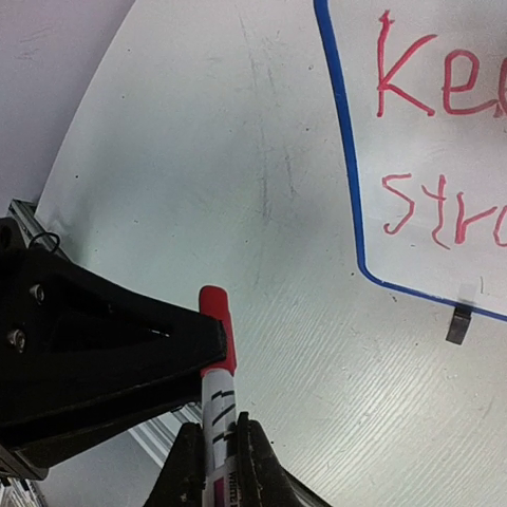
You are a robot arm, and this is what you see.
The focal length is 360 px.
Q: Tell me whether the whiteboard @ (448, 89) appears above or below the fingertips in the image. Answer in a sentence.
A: In the image, the whiteboard @ (448, 89) is above the fingertips.
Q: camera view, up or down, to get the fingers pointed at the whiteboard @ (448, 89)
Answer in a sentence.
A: Move the hand up.
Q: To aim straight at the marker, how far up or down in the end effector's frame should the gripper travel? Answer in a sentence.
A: Jog 0.006 metres up.
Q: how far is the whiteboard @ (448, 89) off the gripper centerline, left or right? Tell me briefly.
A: Close to 0.090 metres right.
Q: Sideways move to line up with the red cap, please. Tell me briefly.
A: 0.004 metres left, more or less.
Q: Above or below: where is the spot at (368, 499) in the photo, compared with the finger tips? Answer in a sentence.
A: In the photo, the spot at (368, 499) is below the finger tips.
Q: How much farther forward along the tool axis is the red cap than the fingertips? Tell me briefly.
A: Around 0.054 metres forward.
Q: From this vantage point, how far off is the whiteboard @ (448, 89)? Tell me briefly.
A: Around 0.115 metres.
